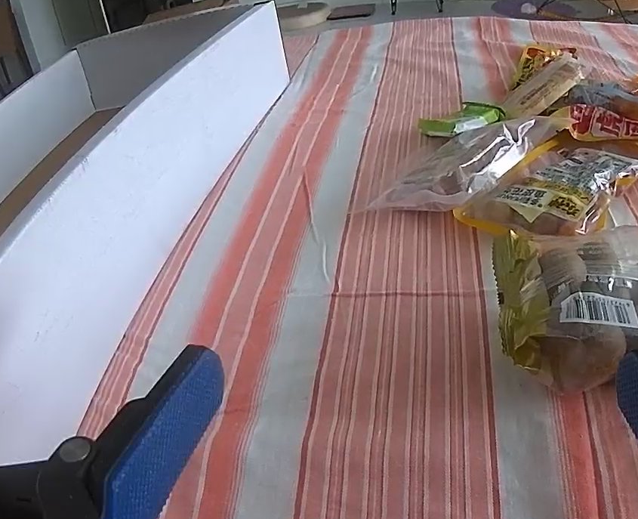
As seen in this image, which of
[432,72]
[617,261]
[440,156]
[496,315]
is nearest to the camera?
[617,261]

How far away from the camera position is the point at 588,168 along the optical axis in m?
0.243

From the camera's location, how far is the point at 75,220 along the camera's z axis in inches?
9.01

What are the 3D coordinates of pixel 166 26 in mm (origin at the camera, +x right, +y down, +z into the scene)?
(-184, -251, 459)

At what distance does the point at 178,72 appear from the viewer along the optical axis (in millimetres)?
307

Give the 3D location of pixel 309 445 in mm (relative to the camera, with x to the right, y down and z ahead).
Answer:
(-7, 83, 198)

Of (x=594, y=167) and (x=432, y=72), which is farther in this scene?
(x=432, y=72)

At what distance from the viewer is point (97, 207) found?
0.246 meters

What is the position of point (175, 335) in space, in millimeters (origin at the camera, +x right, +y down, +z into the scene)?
(-86, 45, 264)

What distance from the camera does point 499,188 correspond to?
25.7 centimetres

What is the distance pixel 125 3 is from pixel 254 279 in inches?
136.31

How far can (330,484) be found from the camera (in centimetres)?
18.3

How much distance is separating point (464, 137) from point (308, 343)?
0.588 feet

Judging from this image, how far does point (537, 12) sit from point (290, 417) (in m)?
2.274

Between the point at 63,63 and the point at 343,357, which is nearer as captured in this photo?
the point at 343,357

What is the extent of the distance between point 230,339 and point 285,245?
0.076 meters

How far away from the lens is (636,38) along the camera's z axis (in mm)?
454

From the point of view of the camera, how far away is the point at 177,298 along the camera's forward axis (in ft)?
0.941

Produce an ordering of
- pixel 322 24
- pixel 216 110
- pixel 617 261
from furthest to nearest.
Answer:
pixel 322 24
pixel 216 110
pixel 617 261

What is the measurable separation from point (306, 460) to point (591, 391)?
0.428 ft

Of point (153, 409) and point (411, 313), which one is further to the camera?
point (411, 313)

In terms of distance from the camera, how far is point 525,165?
26.6 cm

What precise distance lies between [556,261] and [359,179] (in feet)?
0.602
